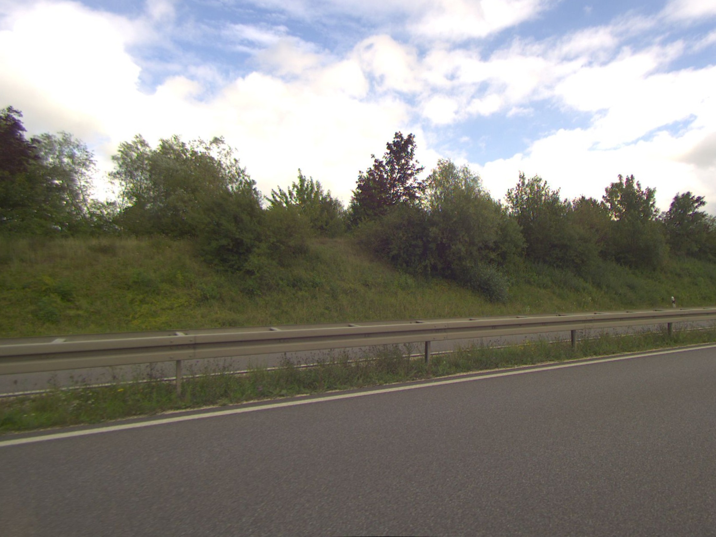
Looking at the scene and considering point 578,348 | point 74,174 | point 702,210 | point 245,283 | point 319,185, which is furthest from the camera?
point 702,210

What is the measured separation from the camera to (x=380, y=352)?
7551mm

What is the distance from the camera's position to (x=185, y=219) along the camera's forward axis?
26.9m

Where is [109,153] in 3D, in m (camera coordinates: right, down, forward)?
(-14.58, -6.50, 27.13)

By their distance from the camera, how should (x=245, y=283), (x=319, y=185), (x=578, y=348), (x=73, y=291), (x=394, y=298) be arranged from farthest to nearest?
(x=319, y=185)
(x=394, y=298)
(x=245, y=283)
(x=73, y=291)
(x=578, y=348)

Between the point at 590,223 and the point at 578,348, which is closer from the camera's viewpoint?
the point at 578,348

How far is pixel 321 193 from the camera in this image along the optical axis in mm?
37264

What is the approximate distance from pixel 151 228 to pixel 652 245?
4067cm

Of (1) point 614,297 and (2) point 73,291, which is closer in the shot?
(2) point 73,291

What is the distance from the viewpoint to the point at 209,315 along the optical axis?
1842cm

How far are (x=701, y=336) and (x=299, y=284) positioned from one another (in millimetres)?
16282

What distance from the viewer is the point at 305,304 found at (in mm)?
20549

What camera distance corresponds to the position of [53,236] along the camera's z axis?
21561mm

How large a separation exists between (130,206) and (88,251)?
6486mm

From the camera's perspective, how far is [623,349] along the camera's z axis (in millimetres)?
8766

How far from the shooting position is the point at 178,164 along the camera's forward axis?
28.0m

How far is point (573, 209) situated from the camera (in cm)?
3280

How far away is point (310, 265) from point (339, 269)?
1624 mm

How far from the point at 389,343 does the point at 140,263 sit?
55.4 feet

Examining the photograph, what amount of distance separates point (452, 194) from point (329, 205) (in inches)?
500

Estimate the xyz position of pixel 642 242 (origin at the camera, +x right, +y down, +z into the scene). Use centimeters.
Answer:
(2604, -230, 3867)

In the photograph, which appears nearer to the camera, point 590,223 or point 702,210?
point 590,223

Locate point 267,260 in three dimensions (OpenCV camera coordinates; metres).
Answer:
(-4.37, -0.38, 21.91)
